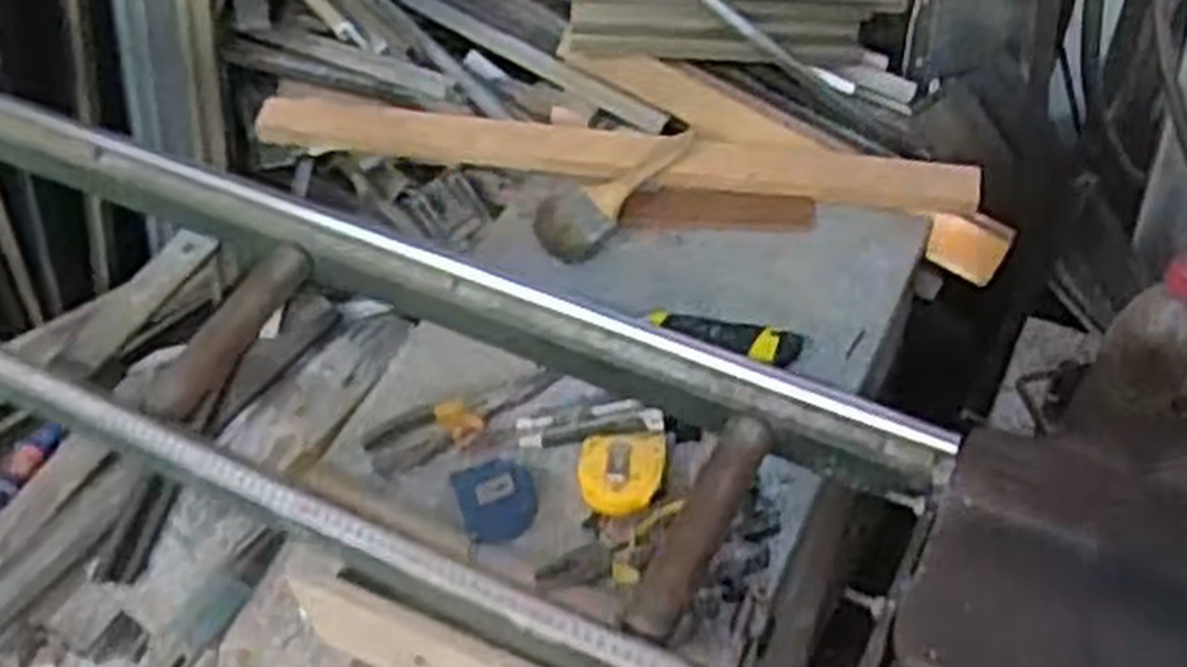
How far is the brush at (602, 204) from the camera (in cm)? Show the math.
Opposite edges: (532, 224), (695, 144)
True size across the line of sight: about 18.2 cm
Apparent size = sqrt((695 - 532)^2 + (224 - 144)^2) = 182 px
Focal length: about 1180 px
Depth = focal length * true size / apparent size = 1180 * 18.2 / 182 = 118.0 cm
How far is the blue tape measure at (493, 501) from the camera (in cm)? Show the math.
Opposite edges: (486, 461), (511, 540)
True size across the line of sight: about 6.8 cm
Apparent size = sqrt((511 - 486)^2 + (540 - 461)^2) = 83 px
Depth = focal length * true size / apparent size = 1180 * 6.8 / 83 = 96.7 cm
